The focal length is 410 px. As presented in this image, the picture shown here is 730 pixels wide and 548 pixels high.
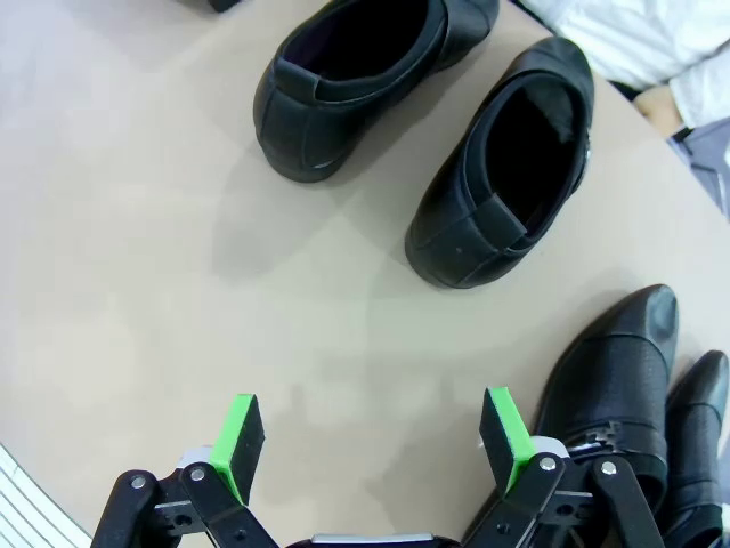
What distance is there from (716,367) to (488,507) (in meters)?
0.245

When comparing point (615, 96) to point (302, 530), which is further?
point (615, 96)

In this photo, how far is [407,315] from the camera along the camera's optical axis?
26.9 cm

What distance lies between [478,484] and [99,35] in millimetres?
480

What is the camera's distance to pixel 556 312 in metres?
0.285

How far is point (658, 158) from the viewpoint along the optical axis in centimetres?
33.0

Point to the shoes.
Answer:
(502,171)

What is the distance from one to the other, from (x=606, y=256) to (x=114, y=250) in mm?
373

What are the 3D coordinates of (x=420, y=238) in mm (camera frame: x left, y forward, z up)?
(-32, 238, 26)

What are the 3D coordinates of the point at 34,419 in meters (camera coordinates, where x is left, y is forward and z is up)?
(0.239, 0.217, -0.098)

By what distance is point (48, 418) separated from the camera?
219mm

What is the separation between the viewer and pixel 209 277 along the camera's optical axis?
253 mm

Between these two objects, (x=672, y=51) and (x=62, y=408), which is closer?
(x=62, y=408)

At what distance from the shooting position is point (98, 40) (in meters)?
0.264

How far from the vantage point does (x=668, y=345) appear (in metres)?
0.254

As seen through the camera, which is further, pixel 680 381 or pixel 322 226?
pixel 680 381

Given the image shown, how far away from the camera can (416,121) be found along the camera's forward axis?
291 mm

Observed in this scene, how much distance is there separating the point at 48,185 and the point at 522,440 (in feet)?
1.110
